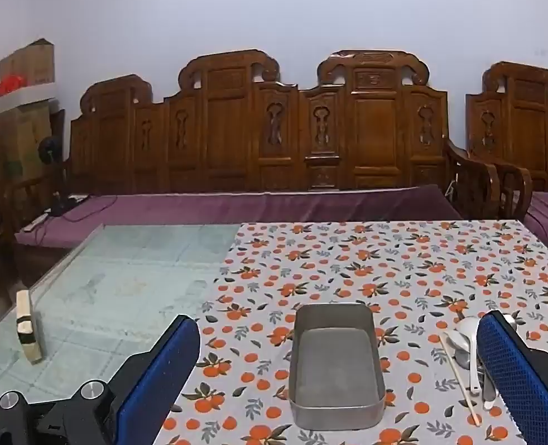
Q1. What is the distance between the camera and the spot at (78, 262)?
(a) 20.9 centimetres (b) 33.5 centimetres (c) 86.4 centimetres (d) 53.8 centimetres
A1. c

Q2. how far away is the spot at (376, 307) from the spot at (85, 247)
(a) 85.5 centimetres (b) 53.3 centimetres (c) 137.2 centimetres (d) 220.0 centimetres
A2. a

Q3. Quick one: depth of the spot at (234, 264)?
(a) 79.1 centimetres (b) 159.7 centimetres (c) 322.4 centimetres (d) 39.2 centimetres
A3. a

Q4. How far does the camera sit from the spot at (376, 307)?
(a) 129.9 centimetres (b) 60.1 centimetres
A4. b

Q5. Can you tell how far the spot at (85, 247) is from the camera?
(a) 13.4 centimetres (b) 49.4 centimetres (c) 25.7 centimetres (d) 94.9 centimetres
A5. d

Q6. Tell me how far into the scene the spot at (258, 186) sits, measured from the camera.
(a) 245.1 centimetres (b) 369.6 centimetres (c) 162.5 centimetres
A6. c

